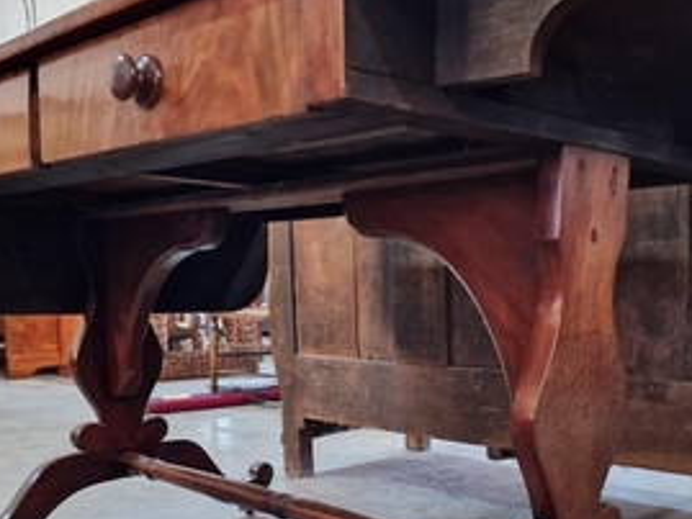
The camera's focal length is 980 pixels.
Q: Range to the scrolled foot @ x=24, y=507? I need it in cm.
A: Depth: 165 cm.
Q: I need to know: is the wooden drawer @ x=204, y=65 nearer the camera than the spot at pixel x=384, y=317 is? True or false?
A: true
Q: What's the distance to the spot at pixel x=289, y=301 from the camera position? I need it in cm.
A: About 233 cm.
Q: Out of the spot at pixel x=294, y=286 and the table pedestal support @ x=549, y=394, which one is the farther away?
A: My answer is the spot at pixel x=294, y=286.
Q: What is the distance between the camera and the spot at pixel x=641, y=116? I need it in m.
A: About 1.15 m from the camera.
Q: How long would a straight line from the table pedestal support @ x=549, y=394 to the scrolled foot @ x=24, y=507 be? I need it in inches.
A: Just about 38 in.
